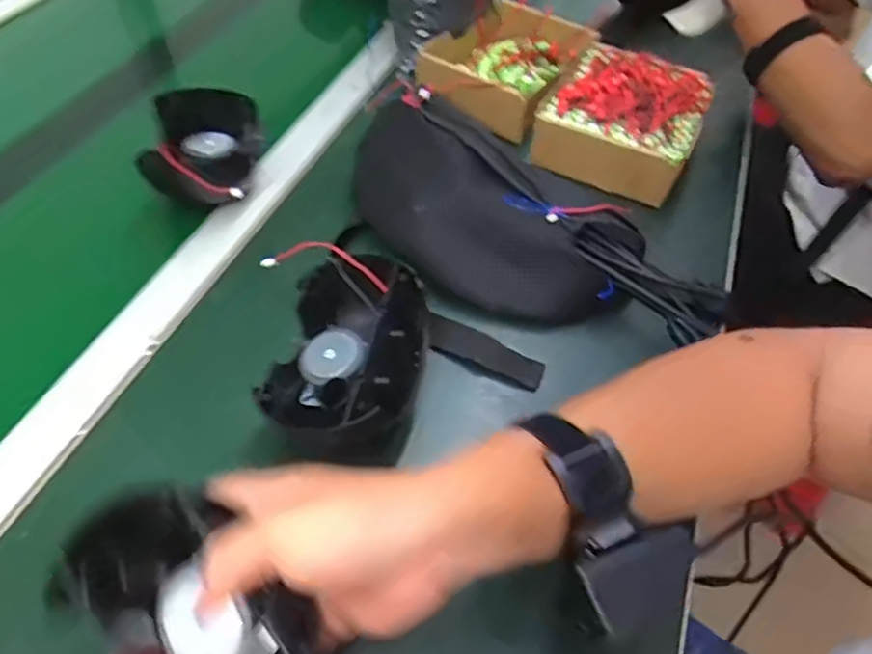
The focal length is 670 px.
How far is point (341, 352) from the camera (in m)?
0.405
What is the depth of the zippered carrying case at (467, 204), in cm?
54.2
